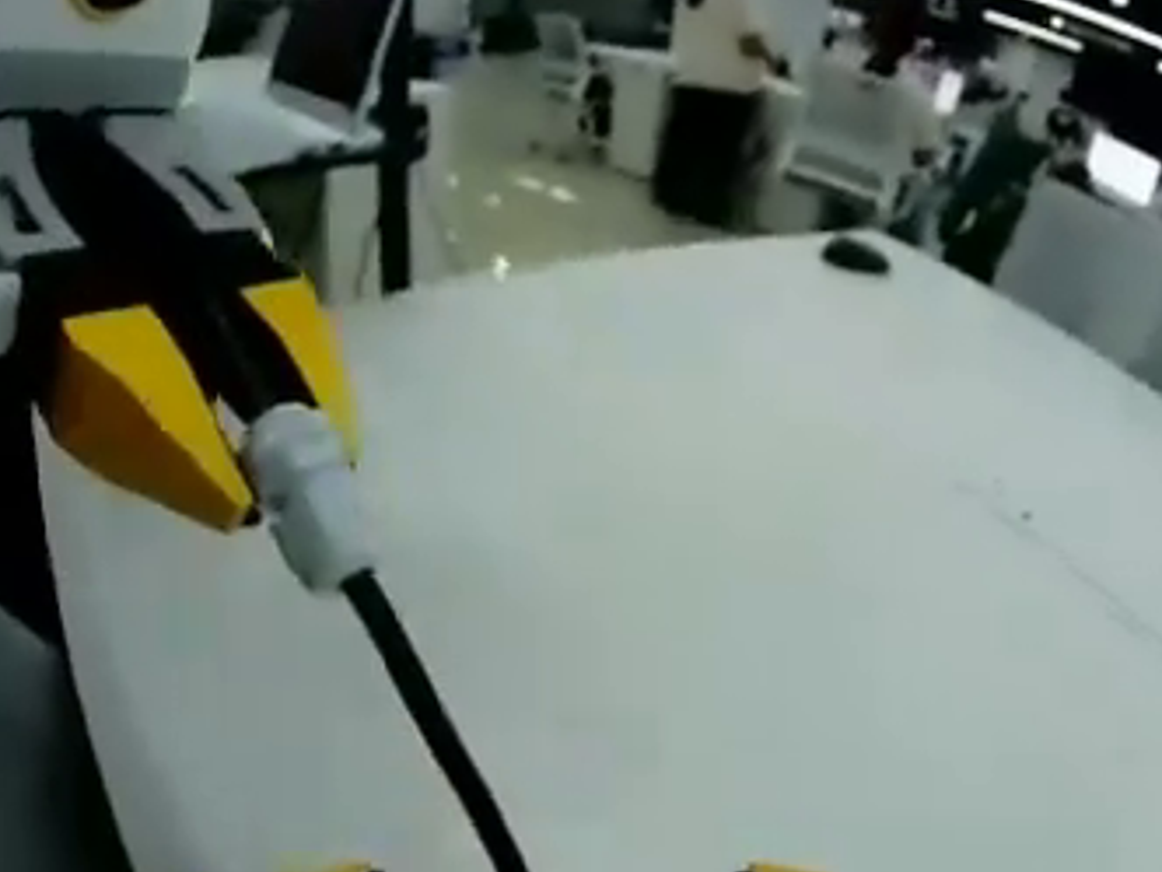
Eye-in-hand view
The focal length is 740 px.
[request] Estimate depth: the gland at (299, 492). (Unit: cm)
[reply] 12.9
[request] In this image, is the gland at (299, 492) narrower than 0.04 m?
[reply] yes
